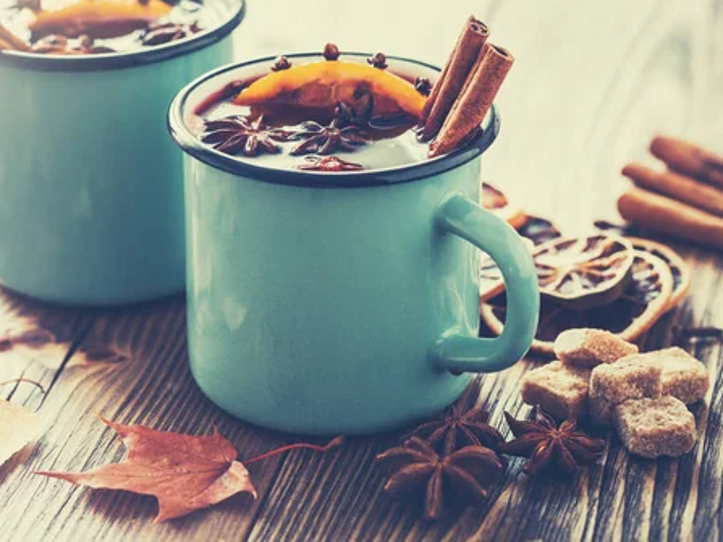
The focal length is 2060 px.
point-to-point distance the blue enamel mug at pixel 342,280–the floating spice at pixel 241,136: 0.050 m
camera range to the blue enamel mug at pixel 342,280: 0.571 m
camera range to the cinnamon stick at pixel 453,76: 0.588 m
